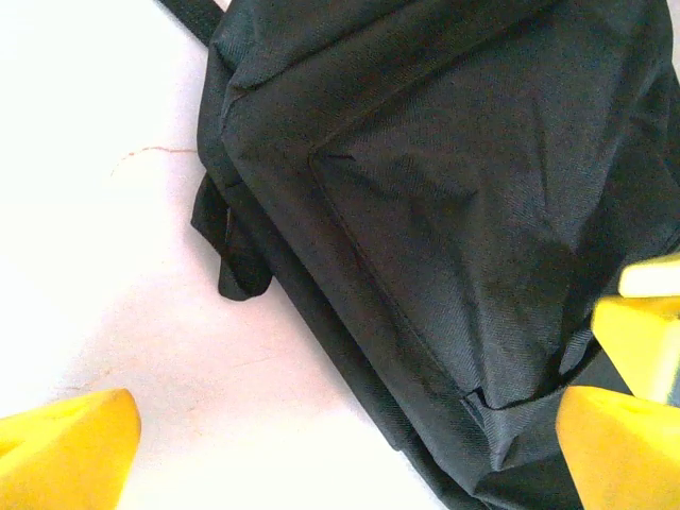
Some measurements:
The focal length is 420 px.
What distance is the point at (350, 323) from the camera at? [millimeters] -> About 196 mm.
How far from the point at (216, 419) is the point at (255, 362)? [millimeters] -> About 33 mm.
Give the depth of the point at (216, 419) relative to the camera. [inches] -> About 8.3 in.
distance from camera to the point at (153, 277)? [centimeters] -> About 20.4 cm.
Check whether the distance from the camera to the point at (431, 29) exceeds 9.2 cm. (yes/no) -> Yes.
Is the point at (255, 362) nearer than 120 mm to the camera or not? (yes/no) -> No.
